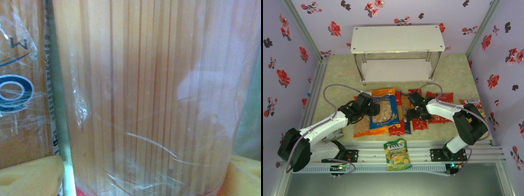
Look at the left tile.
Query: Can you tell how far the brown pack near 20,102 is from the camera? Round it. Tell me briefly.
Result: The depth is 7 cm.
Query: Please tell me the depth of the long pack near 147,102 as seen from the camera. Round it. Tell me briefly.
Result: Approximately 7 cm.
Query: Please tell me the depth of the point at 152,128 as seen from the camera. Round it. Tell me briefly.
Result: Estimated at 7 cm.
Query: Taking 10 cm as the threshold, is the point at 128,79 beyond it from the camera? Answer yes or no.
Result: no
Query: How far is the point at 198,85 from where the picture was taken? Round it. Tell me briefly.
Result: 7 cm.
